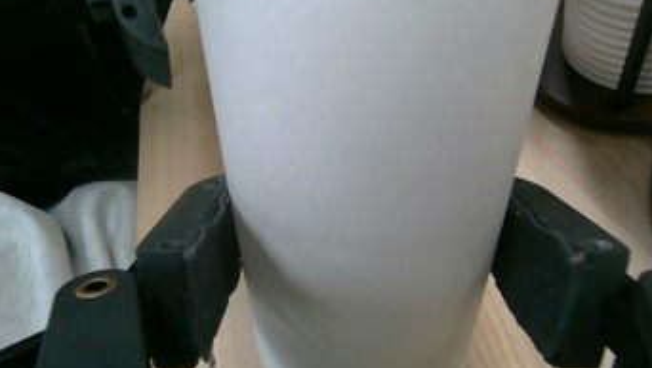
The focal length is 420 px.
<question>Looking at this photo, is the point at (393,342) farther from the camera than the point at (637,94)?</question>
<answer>no</answer>
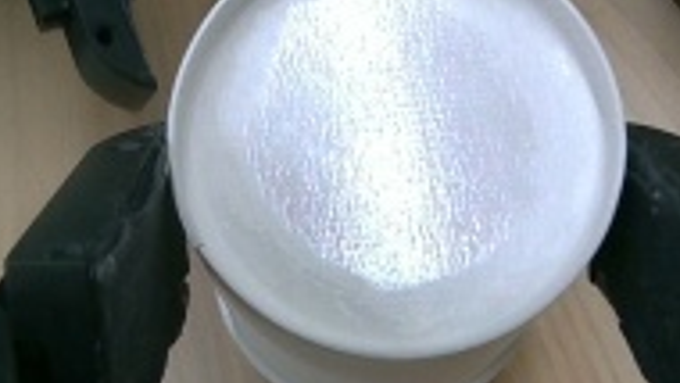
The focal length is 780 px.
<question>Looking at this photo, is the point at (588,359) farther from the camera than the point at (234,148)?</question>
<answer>yes</answer>
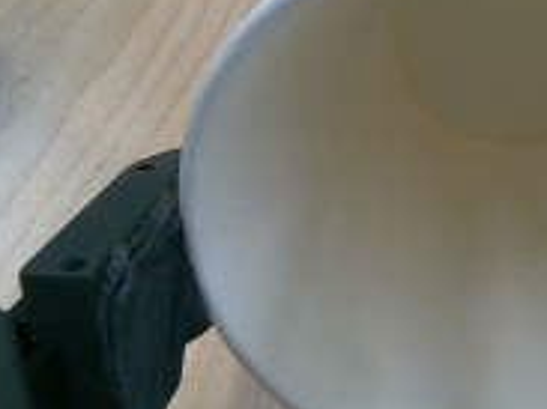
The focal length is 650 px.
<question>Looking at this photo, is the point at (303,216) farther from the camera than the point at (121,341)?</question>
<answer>yes</answer>
